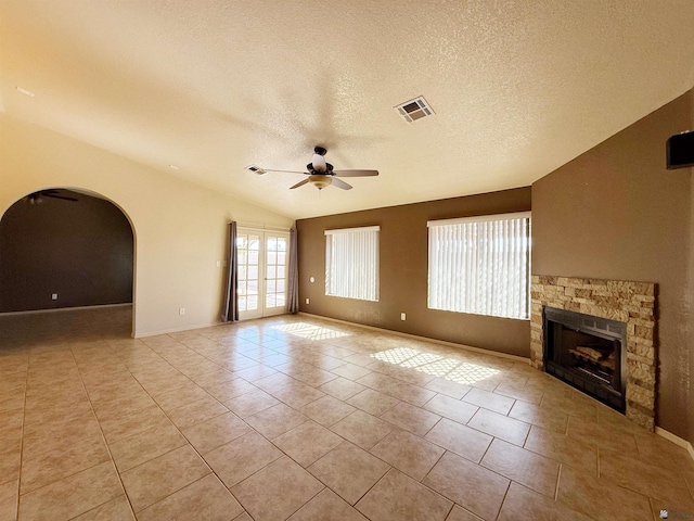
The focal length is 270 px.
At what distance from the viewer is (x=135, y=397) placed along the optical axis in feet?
9.16

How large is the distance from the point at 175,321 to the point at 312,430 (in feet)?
14.3

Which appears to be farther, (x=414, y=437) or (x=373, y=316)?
(x=373, y=316)

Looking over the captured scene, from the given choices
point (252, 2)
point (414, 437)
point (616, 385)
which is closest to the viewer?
point (252, 2)

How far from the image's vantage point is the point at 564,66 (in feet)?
6.27

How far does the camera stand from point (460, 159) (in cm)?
338

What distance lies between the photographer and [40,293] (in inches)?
271

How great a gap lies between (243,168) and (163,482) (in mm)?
4096

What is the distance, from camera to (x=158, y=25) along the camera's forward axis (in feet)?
6.61

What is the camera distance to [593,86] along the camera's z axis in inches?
80.4

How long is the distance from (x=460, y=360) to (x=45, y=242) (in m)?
10.0

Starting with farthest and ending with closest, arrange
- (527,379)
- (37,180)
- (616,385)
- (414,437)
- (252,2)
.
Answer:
(37,180) → (527,379) → (616,385) → (414,437) → (252,2)

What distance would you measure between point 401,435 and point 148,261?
5.11m

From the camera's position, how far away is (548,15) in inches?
62.8

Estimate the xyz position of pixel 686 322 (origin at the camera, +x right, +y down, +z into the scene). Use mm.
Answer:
(2618, 480, 2090)

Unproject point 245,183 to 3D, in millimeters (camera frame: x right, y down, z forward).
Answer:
(-1957, -1476, 5238)

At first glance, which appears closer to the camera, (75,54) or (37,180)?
(75,54)

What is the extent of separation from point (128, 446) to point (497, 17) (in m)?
3.89

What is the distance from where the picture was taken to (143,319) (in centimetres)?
492

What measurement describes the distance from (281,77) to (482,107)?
180cm

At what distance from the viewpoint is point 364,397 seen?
9.33 ft

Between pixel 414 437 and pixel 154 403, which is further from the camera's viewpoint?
pixel 154 403

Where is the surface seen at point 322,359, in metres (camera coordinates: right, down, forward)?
(-0.35, 1.44, 3.93)
